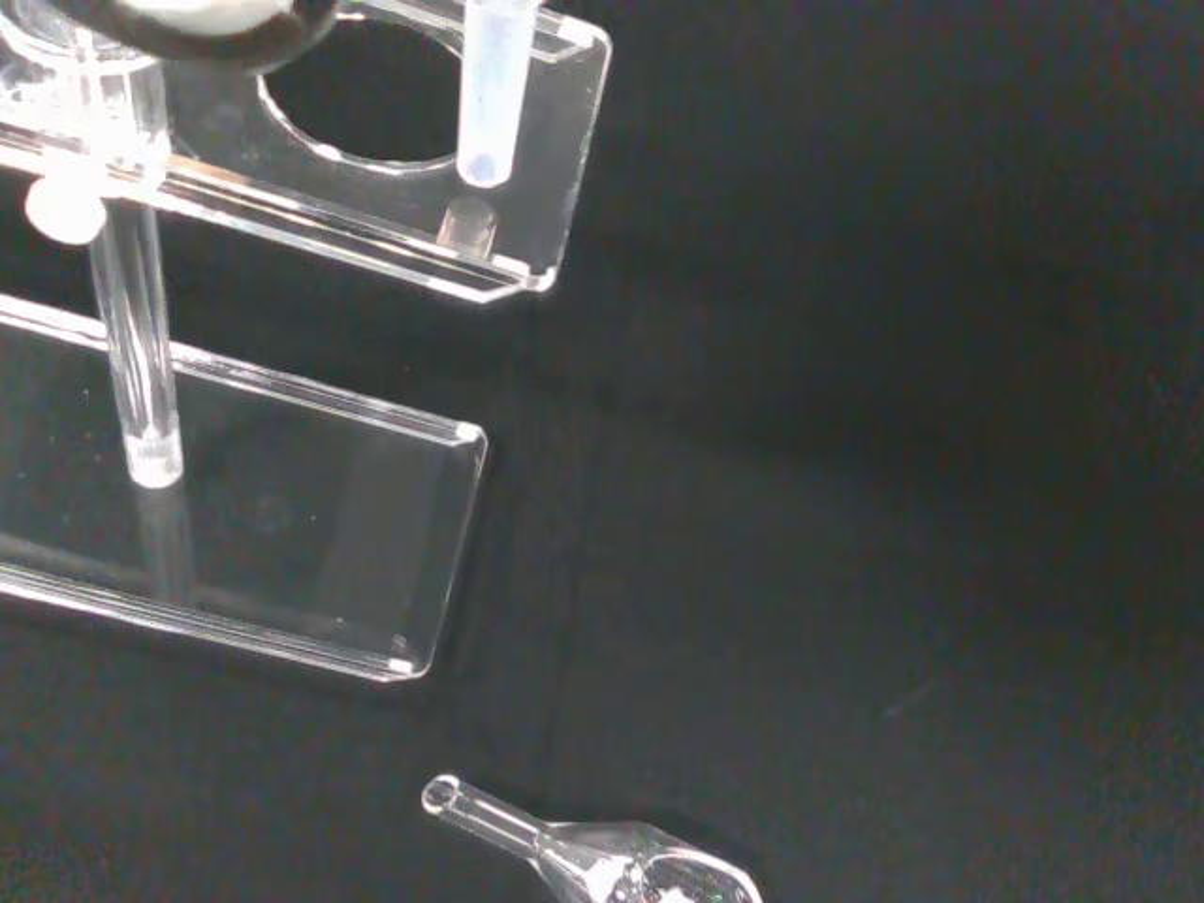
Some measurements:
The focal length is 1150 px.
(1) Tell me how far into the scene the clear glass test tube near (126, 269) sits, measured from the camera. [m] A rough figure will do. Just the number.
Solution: 0.28
